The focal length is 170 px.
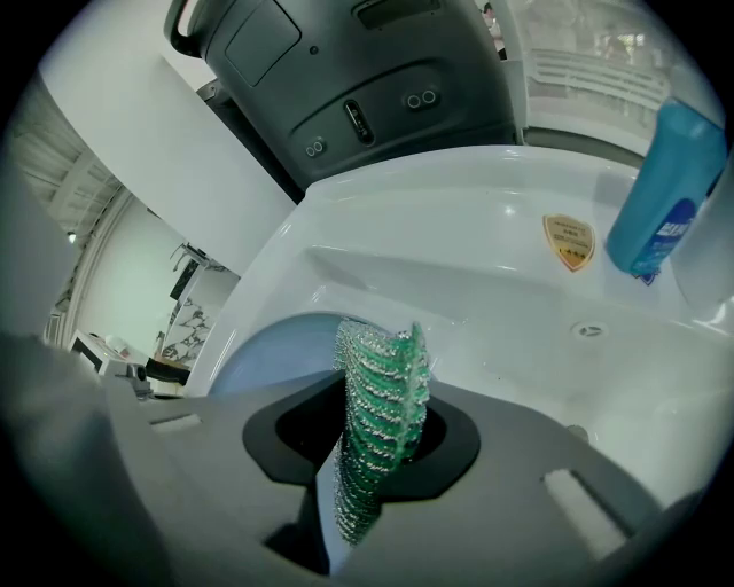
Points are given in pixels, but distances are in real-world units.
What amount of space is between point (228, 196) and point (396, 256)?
410mm

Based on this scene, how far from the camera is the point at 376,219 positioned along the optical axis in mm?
161

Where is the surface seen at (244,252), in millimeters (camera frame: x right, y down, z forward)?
(-293, -82, 361)

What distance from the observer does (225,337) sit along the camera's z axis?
17.8 centimetres

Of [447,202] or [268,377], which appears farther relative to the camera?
[268,377]

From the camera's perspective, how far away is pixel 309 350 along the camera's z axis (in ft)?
0.517

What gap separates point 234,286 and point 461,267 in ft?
2.464

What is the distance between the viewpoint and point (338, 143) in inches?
11.24

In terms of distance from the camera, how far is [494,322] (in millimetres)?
118

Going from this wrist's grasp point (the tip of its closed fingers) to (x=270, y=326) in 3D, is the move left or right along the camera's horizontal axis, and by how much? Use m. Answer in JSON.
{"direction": "left", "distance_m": 0.093}

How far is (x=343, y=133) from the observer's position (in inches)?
10.43

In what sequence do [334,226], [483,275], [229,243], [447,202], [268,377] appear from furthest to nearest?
[229,243] > [334,226] > [268,377] > [447,202] > [483,275]

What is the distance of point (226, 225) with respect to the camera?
31.3 centimetres

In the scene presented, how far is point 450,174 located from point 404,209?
2.05 inches

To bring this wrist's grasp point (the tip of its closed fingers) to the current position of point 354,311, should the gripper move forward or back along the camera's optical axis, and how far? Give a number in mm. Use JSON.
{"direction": "forward", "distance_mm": 89}

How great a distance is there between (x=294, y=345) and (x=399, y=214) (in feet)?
0.526

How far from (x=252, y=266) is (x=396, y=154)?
0.318 meters

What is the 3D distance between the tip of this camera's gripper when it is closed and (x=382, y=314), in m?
0.080

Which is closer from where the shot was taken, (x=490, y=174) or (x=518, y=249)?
(x=518, y=249)

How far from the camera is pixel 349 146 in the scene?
28.6cm

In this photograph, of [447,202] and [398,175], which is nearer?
[447,202]

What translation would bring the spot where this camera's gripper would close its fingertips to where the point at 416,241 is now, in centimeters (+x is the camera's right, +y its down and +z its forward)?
(4.5, -8.8, 2.2)

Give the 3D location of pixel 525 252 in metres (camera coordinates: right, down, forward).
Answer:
(0.097, -0.021, 0.083)

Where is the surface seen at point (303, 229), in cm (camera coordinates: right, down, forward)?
(-8.7, -7.8, 22.2)

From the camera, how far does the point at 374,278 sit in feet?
0.572

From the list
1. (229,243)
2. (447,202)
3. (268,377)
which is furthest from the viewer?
(229,243)

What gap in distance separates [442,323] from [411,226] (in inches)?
3.59
